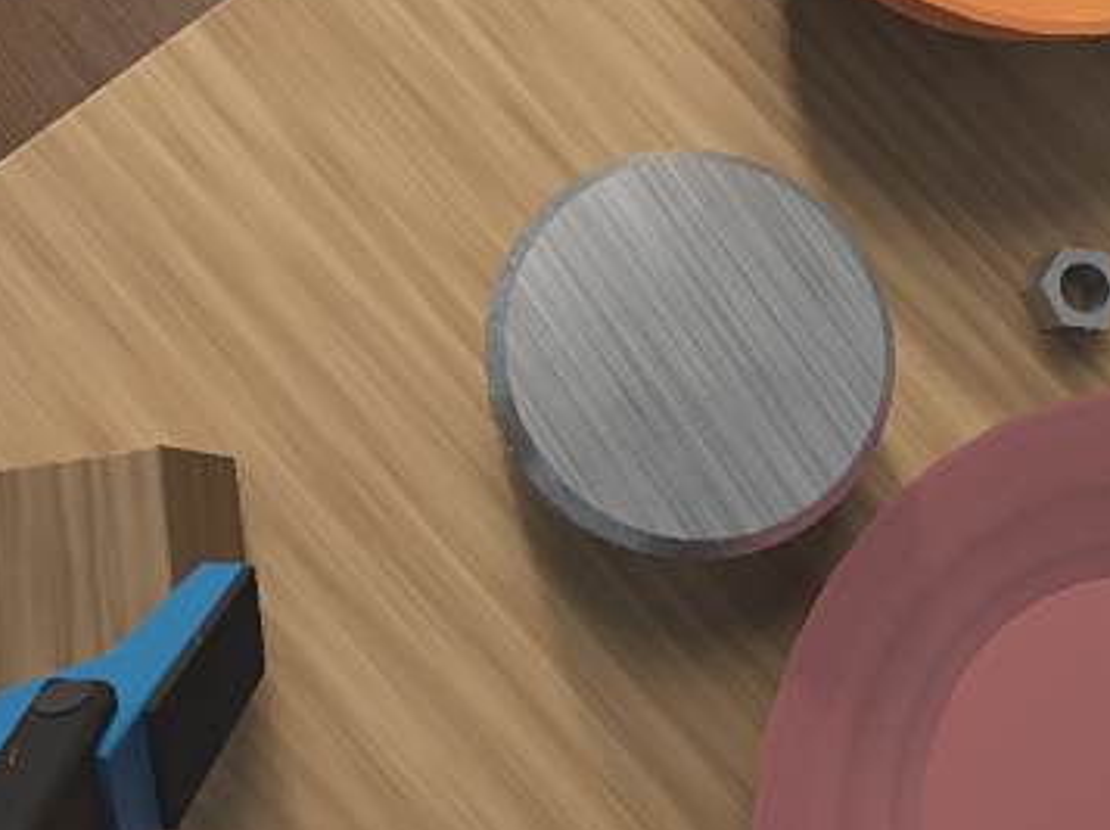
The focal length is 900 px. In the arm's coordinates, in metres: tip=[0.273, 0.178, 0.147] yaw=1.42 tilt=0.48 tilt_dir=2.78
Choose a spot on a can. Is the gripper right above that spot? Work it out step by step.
Can: at (688, 355)
Going straight down, the gripper lands at: (607, 570)
Offset right in the picture ≈ 0.011 m
Offset up in the picture ≈ 0.044 m
Picture right, in the arm's axes = (cos(yaw), sin(yaw)) = (cos(1.42), sin(1.42)) = (0.150, 0.989)
Picture up, in the arm's axes = (-sin(yaw), cos(yaw)) = (-0.989, 0.150)
Move = offset right * picture right + offset up * picture up = 0.011 * (0.150, 0.989) + 0.044 * (-0.989, 0.150) = (-0.042, 0.017) m
Goal = tip + move = (0.273, 0.178) + (-0.042, 0.017) = (0.231, 0.195) m
Distance to move = sqrt((-0.042)^2 + 0.017^2) = 0.045 m
Lined up (within 0.02 m)? 0.045 >= 0.02, so no
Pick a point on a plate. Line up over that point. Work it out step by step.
Plate: at (1061, 809)
Going straight down, the gripper lands at: (607, 570)
Offset right in the picture ≈ 0.103 m
Offset up in the picture ≈ -0.050 m
Picture right, in the arm's axes = (cos(yaw), sin(yaw)) = (cos(1.42), sin(1.42)) = (0.150, 0.989)
Picture up, in the arm's axes = (-sin(yaw), cos(yaw)) = (-0.989, 0.150)
Move = offset right * picture right + offset up * picture up = 0.103 * (0.150, 0.989) + (-0.050) * (-0.989, 0.150) = (0.065, 0.094) m
Goal = tip + move = (0.273, 0.178) + (0.065, 0.094) = (0.338, 0.272) m
Distance to move = sqrt(0.065^2 + 0.094^2) = 0.114 m
Already lined up (within 0.02 m)? 0.114 >= 0.02, so no
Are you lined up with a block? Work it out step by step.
Block: at (38, 561)
Going straight down, the gripper lands at: (607, 570)
Offset right in the picture ≈ -0.102 m
Offset up in the picture ≈ 0.003 m
Picture right, in the arm's axes = (cos(yaw), sin(yaw)) = (cos(1.42), sin(1.42)) = (0.150, 0.989)
Picture up, in the arm's axes = (-sin(yaw), cos(yaw)) = (-0.989, 0.150)
Move = offset right * picture right + offset up * picture up = -0.102 * (0.150, 0.989) + 0.003 * (-0.989, 0.150) = (-0.018, -0.100) m
Goal = tip + move = (0.273, 0.178) + (-0.018, -0.100) = (0.255, 0.078) m
Distance to move = sqrt((-0.018)^2 + (-0.100)^2) = 0.102 m
Lined up (within 0.02 m)? 0.102 >= 0.02, so no
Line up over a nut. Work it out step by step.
Nut: at (1089, 281)
Going straight down, the gripper lands at: (607, 570)
Offset right in the picture ≈ 0.119 m
Offset up in the picture ≈ 0.072 m
Picture right, in the arm's axes = (cos(yaw), sin(yaw)) = (cos(1.42), sin(1.42)) = (0.150, 0.989)
Picture up, in the arm's axes = (-sin(yaw), cos(yaw)) = (-0.989, 0.150)
Move = offset right * picture right + offset up * picture up = 0.119 * (0.150, 0.989) + 0.072 * (-0.989, 0.150) = (-0.053, 0.128) m
Goal = tip + move = (0.273, 0.178) + (-0.053, 0.128) = (0.220, 0.306) m
Distance to move = sqrt((-0.053)^2 + 0.128^2) = 0.139 m
Already lined up (within 0.02 m)? 0.139 >= 0.02, so no
